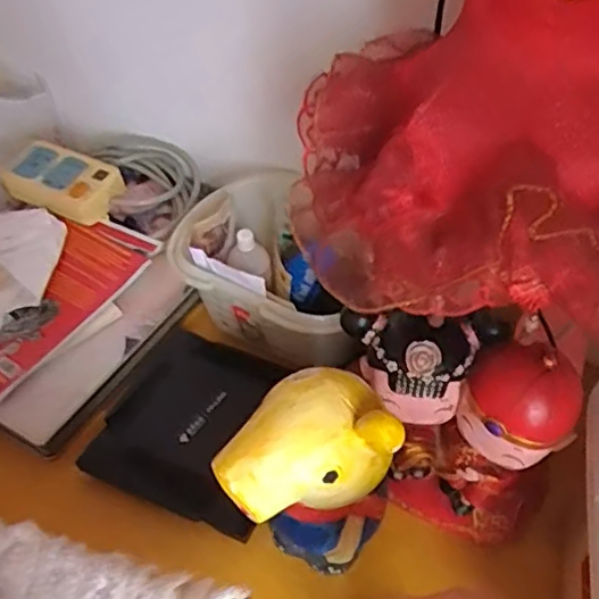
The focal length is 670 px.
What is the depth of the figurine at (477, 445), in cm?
50.0
